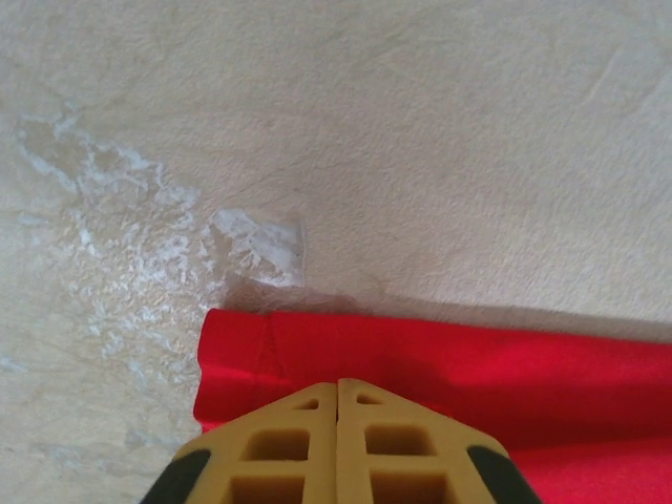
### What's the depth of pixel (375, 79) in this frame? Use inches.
3.2 inches

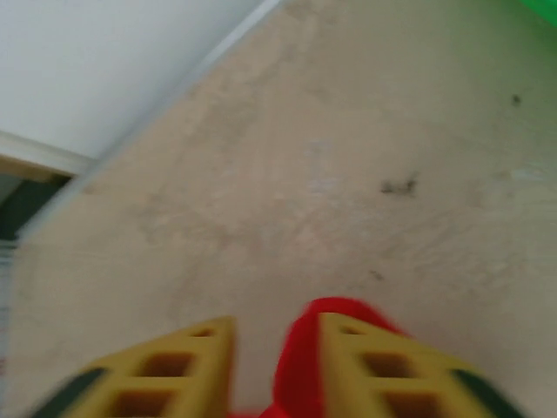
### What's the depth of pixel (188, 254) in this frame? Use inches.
16.2 inches

